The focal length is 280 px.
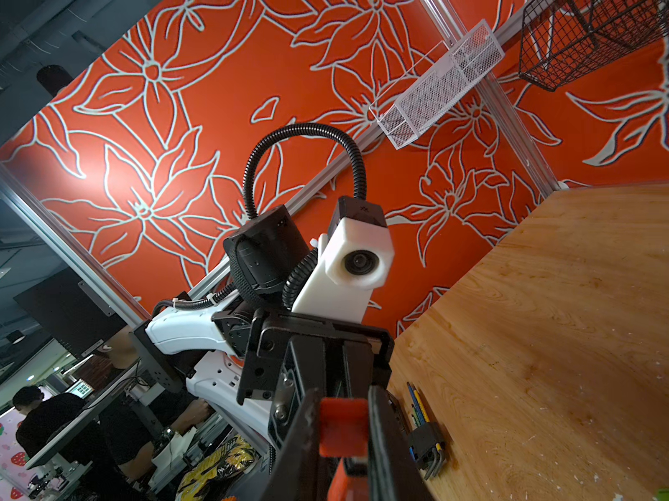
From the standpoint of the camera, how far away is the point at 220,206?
705 millimetres

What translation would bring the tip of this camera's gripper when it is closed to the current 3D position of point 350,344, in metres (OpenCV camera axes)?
(0.006, 0.008, 0.086)

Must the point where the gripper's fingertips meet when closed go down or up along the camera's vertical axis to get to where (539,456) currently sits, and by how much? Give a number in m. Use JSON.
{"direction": "down", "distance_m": 0.180}

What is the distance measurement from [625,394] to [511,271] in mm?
324

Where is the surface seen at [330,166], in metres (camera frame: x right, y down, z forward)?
(-0.009, -0.195, 0.697)

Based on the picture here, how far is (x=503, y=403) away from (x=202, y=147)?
76.7 cm

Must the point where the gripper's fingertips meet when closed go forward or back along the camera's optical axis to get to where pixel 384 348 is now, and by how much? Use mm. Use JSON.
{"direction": "forward", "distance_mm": 94}

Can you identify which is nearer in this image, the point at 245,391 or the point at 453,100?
the point at 245,391

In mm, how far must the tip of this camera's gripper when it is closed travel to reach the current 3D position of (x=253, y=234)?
167

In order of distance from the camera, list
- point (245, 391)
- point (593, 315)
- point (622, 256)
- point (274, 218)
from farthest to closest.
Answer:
point (622, 256)
point (593, 315)
point (274, 218)
point (245, 391)

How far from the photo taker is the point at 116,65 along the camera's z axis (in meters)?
0.645

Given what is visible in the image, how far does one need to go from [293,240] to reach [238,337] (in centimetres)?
19.3

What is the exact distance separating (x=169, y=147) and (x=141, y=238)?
216 mm

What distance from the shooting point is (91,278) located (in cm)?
68.4

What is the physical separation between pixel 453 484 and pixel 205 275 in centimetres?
64.0

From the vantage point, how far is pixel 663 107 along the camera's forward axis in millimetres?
450

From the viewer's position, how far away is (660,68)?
0.425 meters

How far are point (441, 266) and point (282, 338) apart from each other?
684mm

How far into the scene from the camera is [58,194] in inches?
26.42

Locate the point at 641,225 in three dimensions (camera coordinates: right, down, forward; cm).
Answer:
(52.8, -4.0, 45.9)

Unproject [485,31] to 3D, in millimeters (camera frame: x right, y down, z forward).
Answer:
(315, -425, 563)

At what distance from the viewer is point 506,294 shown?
56.4cm

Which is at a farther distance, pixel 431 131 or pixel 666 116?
pixel 431 131

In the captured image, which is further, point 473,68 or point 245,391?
point 473,68

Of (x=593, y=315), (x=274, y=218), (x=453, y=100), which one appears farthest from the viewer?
(x=453, y=100)

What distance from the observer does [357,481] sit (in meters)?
0.094

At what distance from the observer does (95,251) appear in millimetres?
695
